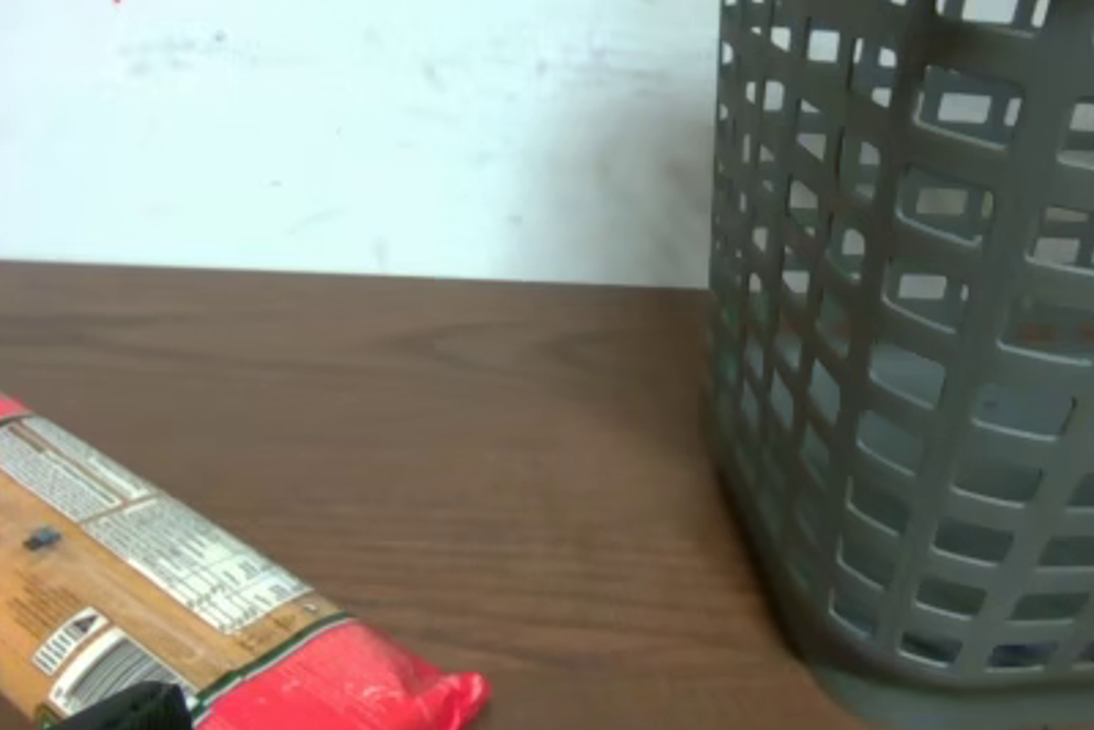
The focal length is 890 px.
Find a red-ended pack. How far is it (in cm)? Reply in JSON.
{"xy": [118, 624], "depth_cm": 28.1}
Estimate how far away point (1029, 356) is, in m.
0.20
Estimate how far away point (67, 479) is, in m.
0.34
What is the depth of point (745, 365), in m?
0.36
